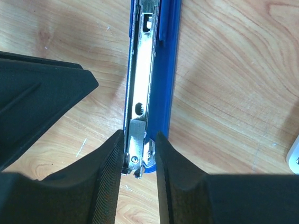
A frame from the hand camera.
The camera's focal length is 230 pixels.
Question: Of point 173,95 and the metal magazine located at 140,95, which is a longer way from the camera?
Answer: Point 173,95

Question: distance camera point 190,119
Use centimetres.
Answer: About 17.6 centimetres

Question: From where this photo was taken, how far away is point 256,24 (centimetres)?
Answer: About 14.8 centimetres

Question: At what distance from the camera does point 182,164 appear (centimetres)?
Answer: About 9.0 centimetres

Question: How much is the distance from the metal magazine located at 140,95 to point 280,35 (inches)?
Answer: About 3.9 inches

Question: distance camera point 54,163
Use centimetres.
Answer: About 22.0 centimetres

